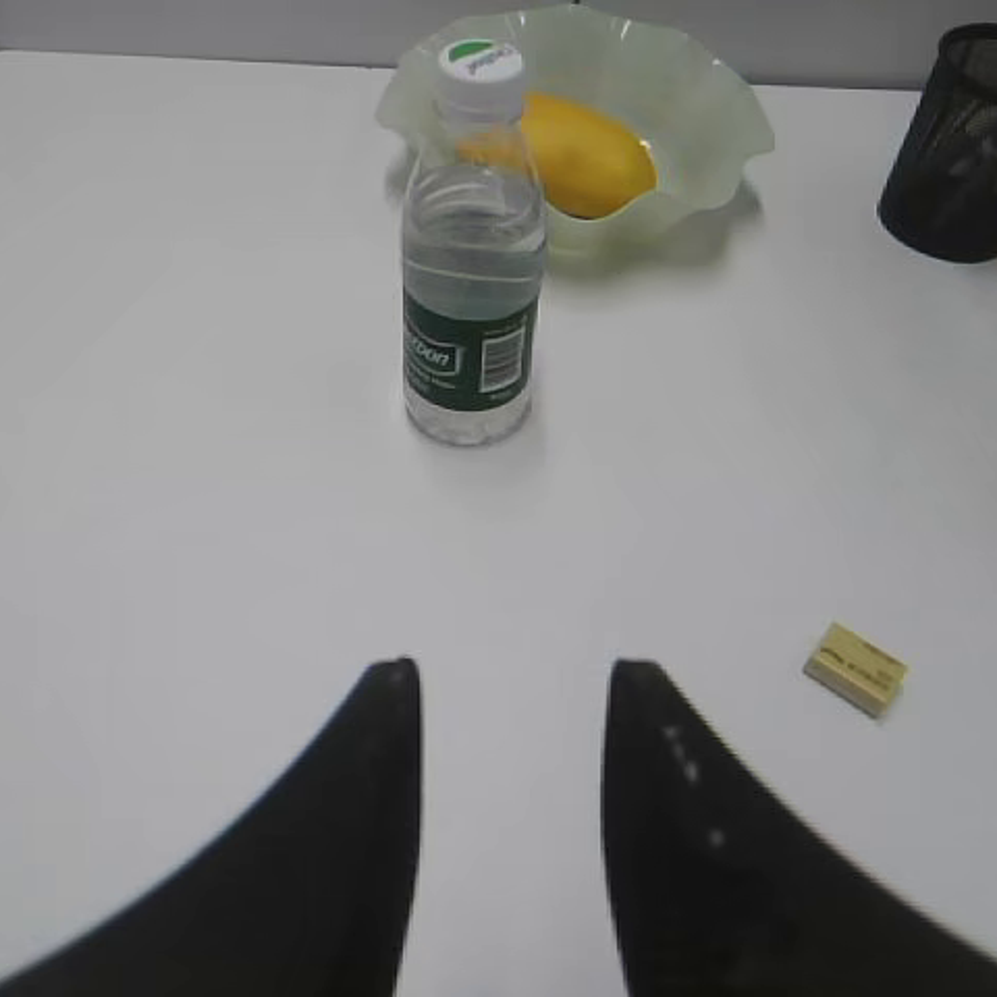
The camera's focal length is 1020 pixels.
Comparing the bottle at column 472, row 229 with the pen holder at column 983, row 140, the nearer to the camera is the bottle.
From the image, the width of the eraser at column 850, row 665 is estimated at 2.2 cm.
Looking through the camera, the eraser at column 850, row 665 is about 39.2 cm away.
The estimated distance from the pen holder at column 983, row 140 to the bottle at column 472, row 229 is 31.6 cm.
